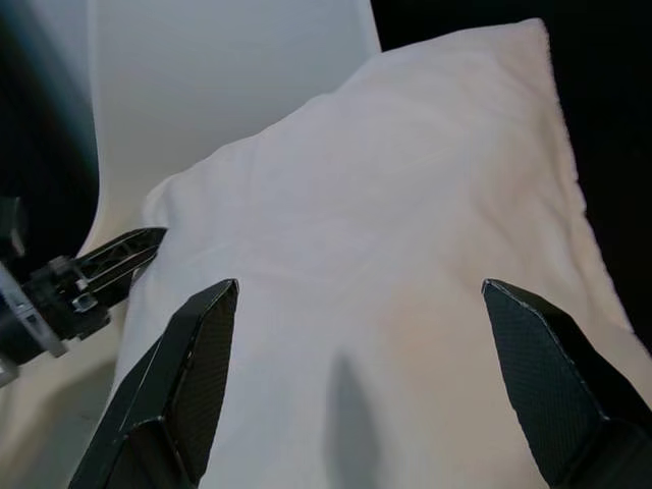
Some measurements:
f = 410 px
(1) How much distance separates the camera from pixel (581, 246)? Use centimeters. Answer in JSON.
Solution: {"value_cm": 26}
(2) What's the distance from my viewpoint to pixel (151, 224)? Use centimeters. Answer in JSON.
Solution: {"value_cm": 32}
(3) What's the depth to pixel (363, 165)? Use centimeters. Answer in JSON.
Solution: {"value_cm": 28}
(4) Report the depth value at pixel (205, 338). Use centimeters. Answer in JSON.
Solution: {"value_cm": 8}
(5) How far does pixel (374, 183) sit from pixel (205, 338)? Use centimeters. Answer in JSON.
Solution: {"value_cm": 19}
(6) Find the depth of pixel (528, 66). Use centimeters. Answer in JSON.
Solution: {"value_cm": 31}
